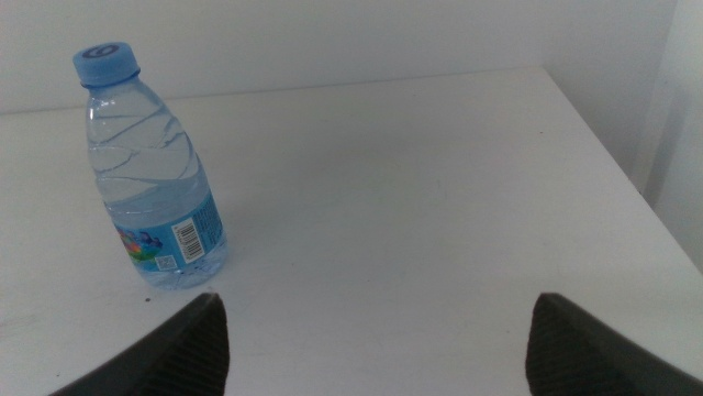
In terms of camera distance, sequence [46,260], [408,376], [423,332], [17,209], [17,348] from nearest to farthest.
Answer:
[408,376]
[423,332]
[17,348]
[46,260]
[17,209]

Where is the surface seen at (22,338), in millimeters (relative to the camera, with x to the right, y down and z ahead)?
(-218, 93, 330)

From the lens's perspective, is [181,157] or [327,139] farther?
[327,139]

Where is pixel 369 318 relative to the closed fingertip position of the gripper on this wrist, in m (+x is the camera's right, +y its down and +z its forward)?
(0.005, 0.045, 0.196)

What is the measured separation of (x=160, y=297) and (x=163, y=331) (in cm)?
27.7

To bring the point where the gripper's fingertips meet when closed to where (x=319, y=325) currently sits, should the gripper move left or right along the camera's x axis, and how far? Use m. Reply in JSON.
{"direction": "left", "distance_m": 0.027}

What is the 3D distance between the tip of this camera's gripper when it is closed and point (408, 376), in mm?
175

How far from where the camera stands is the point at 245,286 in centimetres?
35.0

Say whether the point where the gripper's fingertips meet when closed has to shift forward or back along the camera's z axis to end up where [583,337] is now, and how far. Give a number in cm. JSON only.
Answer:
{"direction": "back", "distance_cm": 2.6}

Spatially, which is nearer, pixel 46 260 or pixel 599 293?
pixel 599 293

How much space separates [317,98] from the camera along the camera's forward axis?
0.595 metres

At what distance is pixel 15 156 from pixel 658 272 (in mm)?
603

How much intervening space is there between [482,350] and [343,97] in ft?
1.234

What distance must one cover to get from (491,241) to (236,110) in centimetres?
35.1

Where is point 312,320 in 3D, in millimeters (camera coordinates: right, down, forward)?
(-25, 79, 318)

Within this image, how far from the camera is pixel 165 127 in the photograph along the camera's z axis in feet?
0.979

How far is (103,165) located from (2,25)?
1.399ft

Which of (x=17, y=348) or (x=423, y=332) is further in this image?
(x=17, y=348)

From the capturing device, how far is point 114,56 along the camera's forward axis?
0.893 ft

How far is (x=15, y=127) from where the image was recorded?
0.594 m

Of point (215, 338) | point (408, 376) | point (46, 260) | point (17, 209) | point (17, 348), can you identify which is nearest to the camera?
point (215, 338)

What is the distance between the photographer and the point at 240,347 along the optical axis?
1.010ft

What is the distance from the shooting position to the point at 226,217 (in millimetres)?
419

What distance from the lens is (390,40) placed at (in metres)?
0.592

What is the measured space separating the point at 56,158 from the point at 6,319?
22.9cm

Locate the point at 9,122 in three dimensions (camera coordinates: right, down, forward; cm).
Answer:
(-41.5, -9.1, 60.4)

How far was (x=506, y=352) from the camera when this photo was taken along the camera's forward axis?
0.284 meters
